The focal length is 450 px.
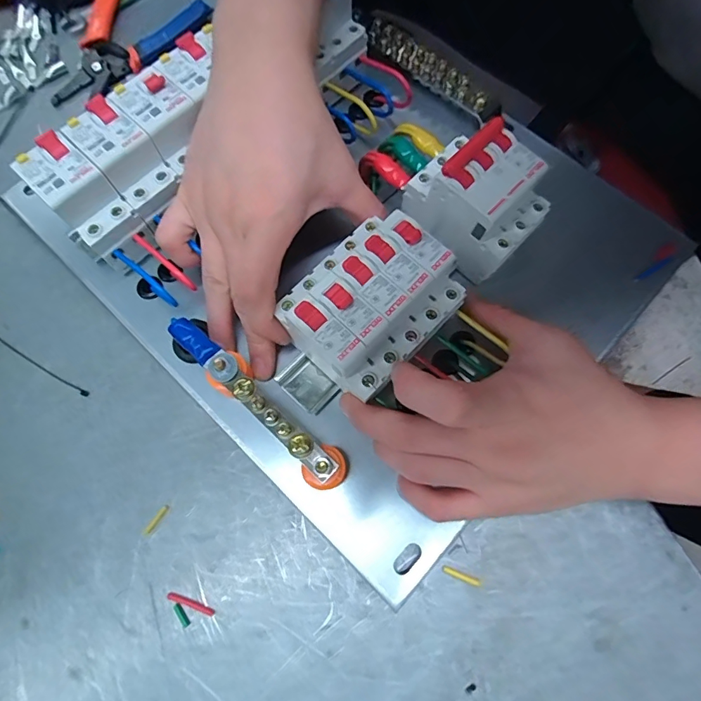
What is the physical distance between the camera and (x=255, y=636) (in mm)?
265

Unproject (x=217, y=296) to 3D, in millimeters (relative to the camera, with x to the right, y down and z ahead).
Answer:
(-83, -33, 279)

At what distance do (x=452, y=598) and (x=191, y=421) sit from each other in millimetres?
201

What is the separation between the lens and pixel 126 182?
28.4 cm

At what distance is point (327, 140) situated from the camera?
264mm

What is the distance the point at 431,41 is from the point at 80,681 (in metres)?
0.568

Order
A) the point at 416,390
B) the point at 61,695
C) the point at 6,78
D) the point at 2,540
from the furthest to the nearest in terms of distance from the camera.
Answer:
the point at 6,78
the point at 2,540
the point at 61,695
the point at 416,390

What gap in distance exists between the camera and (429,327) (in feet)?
0.847

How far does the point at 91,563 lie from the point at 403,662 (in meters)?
0.199

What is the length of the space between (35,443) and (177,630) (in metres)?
0.157

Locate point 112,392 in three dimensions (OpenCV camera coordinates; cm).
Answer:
(-16.7, 3.0, 31.5)

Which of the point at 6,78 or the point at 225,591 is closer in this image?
the point at 225,591

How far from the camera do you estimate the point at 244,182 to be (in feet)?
0.824

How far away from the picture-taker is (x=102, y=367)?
32.1cm

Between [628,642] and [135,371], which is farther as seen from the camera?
[135,371]

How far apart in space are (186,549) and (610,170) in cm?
64.1

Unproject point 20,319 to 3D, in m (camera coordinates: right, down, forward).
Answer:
(-0.246, -0.023, 0.334)

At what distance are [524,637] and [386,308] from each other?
0.206m

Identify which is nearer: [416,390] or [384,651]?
[416,390]

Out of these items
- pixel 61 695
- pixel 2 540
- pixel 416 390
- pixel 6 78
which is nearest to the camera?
pixel 416 390

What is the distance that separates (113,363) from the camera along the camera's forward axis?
32.3 centimetres

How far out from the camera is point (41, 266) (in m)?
0.347

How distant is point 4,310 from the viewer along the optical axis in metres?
0.338
